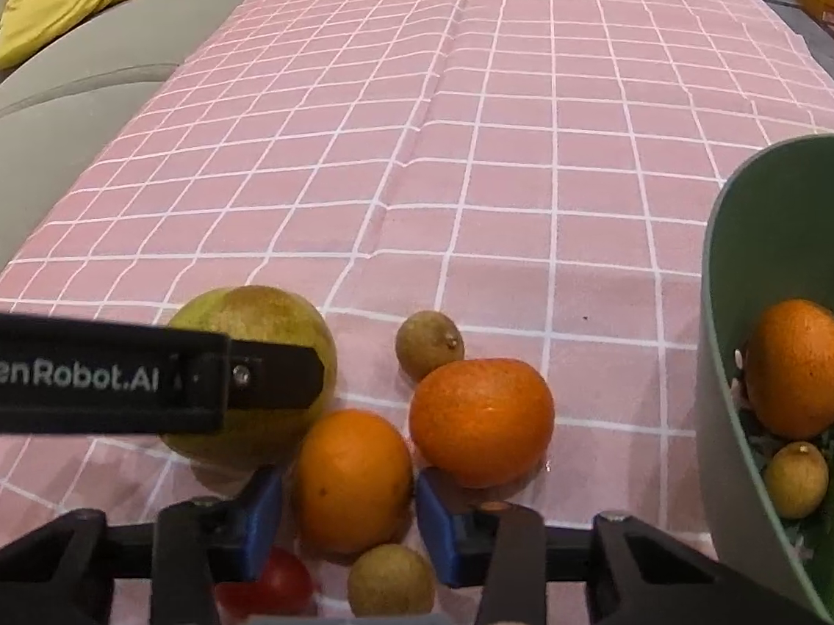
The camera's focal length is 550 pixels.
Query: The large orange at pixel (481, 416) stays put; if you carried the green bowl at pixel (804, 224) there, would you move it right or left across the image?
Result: left
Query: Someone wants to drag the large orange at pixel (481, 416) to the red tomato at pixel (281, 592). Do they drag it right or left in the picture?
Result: left
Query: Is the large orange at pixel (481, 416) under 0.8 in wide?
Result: no
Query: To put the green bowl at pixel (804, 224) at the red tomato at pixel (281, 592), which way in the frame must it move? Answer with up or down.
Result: down
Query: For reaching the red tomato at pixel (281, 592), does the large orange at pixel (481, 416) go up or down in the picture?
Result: down
